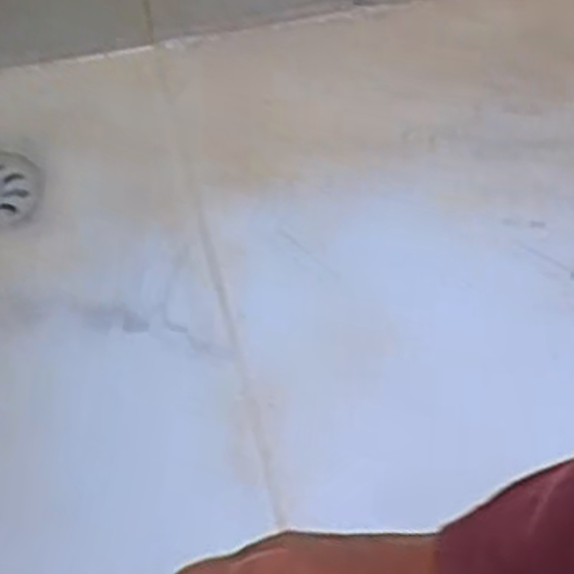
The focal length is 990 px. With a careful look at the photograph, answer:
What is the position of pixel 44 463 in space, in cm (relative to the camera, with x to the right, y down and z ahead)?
(-12.0, 8.7, 50.2)

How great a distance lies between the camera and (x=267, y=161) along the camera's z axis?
62.5 cm

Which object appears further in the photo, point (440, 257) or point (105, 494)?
point (440, 257)

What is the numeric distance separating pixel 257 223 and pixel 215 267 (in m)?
0.041

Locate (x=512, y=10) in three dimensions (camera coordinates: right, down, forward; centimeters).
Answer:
(16.7, -20.5, 71.6)

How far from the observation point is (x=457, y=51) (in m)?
0.684

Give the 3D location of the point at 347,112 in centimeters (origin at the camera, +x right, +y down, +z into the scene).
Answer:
(4.0, -11.6, 64.9)

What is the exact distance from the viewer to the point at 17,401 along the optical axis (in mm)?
520

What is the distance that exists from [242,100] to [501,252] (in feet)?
0.683

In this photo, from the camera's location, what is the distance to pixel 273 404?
516 millimetres

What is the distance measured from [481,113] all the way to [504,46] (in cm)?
8.7

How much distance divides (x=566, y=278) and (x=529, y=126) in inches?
5.12

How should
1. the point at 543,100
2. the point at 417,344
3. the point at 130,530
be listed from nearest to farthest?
the point at 130,530 → the point at 417,344 → the point at 543,100

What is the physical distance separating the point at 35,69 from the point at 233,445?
0.328 m

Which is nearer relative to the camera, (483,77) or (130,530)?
(130,530)

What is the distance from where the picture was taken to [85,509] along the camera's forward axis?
1.604ft

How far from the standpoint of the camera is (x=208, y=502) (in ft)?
1.606

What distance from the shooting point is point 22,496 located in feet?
1.613

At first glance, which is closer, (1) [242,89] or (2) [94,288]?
(2) [94,288]

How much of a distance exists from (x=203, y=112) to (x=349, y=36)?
0.433 feet

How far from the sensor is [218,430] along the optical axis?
0.508m

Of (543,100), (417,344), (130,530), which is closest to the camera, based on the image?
(130,530)

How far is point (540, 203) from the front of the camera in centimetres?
59.4
